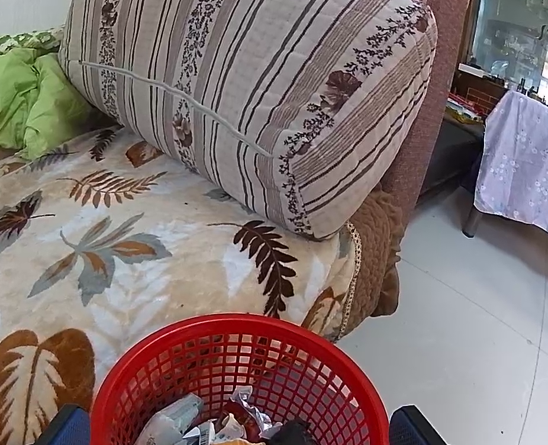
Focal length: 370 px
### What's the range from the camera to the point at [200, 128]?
19.7 inches

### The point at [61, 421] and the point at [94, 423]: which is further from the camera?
the point at [94, 423]

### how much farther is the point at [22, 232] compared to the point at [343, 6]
2.3 inches

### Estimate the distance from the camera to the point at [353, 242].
19.6 inches

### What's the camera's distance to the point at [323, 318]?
19.0 inches

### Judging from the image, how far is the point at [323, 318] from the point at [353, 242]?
4.4 inches

